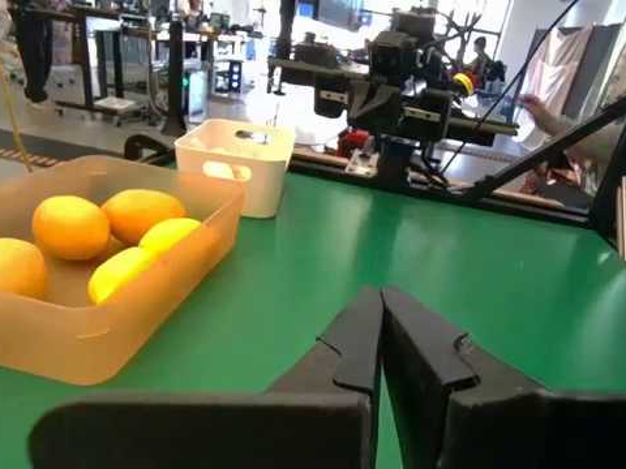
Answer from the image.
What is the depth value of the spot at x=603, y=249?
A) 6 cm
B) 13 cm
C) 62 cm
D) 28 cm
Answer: C)
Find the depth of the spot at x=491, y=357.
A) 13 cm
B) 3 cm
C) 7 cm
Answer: C)
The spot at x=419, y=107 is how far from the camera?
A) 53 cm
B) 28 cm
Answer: A)
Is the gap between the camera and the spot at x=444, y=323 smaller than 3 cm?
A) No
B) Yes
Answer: A)
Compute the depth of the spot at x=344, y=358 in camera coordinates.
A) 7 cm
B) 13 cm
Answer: A)
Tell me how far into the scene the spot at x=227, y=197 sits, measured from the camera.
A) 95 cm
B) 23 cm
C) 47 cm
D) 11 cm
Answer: C)
